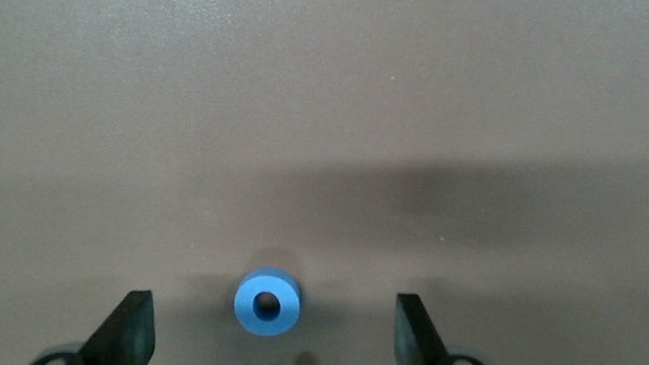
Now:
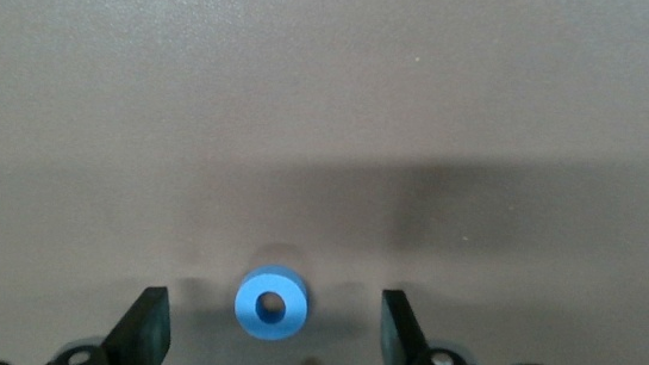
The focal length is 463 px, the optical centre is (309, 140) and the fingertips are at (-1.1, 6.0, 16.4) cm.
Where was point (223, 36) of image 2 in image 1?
[220, 44]
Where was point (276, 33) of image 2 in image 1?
[274, 38]
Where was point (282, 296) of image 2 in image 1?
[276, 296]
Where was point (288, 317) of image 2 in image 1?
[283, 315]
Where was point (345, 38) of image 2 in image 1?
[342, 43]
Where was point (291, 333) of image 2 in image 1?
[286, 329]
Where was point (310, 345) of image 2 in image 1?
[304, 340]
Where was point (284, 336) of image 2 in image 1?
[279, 333]
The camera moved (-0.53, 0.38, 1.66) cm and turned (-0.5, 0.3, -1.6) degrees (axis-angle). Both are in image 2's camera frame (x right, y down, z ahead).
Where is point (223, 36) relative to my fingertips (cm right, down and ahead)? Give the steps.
Match in image 1: (220, 44)
Lens distortion: small
Corrected for the turn = (220, 44) rotated by (0.5, -0.3, 1.6) degrees = (220, 37)
Shift in x = 220 - 223 = -3 px, too small to triangulate
Depth by eye ≈ 15.6 cm
Right of the camera = (x - centre x) × depth / focal length = (223 - 309) × 15.6 / 463 = -2.9 cm
Down from the camera = (y - centre y) × depth / focal length = (36 - 140) × 15.6 / 463 = -3.5 cm
Offset = (right, down, depth) - fingertips = (-2.9, -3.5, 15.6) - (-1.1, 6.0, 16.4) = (-1.8, -9.5, -0.8) cm
Is that point where the fingertips would close? no
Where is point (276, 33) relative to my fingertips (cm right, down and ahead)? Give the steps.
Match in image 1: (274, 38)
Lens distortion: small
Corrected for the turn = (274, 38) rotated by (0.5, -0.3, 1.6) degrees = (274, 33)
Shift in x = 274 - 276 = -2 px, too small to triangulate
Depth by eye ≈ 15.5 cm
Right of the camera = (x - centre x) × depth / focal length = (276 - 309) × 15.5 / 463 = -1.1 cm
Down from the camera = (y - centre y) × depth / focal length = (33 - 140) × 15.5 / 463 = -3.6 cm
Offset = (right, down, depth) - fingertips = (-1.1, -3.6, 15.5) - (-1.1, 6.0, 16.4) = (0.0, -9.6, -0.9) cm
Is that point where the fingertips would close? no
